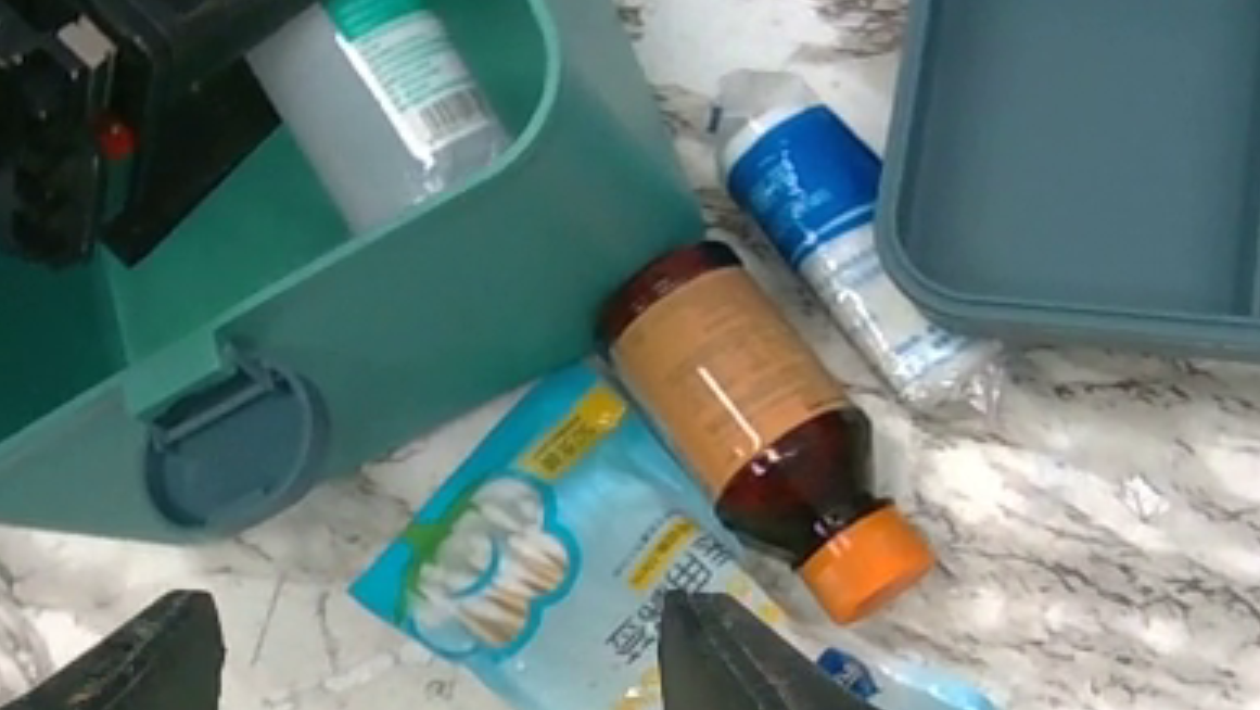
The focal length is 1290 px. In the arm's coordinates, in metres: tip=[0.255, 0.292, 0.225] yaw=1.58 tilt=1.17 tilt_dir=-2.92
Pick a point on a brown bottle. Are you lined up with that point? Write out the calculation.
Brown bottle: pixel (727, 379)
Going straight down, the gripper lands at: (823, 695)
Offset right in the image ≈ -0.007 m
Offset up in the image ≈ 0.073 m
Image right, in the arm's axes = (cos(yaw), sin(yaw)) = (cos(1.58), sin(1.58)) = (-0.009, 1.000)
Image up, in the arm's axes = (-sin(yaw), cos(yaw)) = (-1.000, -0.009)
Move = offset right · image right + offset up · image up = -0.007 · (-0.009, 1.000) + 0.073 · (-1.000, -0.009) = (-0.073, -0.008) m
Target = tip + move = (0.255, 0.292) + (-0.073, -0.008) = (0.182, 0.284) m
Length of the move = √((-0.073)² + (-0.008)²) = 0.073 m
Lined up (within 0.02 m)? 0.073 ≥ 0.02, so no
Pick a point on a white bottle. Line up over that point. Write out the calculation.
White bottle: pixel (379, 102)
Going straight down, the gripper lands at: (823, 695)
Offset right in the image ≈ -0.064 m
Offset up in the image ≈ 0.128 m
Image right, in the arm's axes = (cos(yaw), sin(yaw)) = (cos(1.58), sin(1.58)) = (-0.009, 1.000)
Image up, in the arm's axes = (-sin(yaw), cos(yaw)) = (-1.000, -0.009)
Move = offset right · image right + offset up · image up = -0.064 · (-0.009, 1.000) + 0.128 · (-1.000, -0.009) = (-0.127, -0.065) m
Target = tip + move = (0.255, 0.292) + (-0.127, -0.065) = (0.128, 0.227) m
Length of the move = √((-0.127)² + (-0.065)²) = 0.143 m
Lined up before moving (within 0.02 m)? 0.143 ≥ 0.02, so no
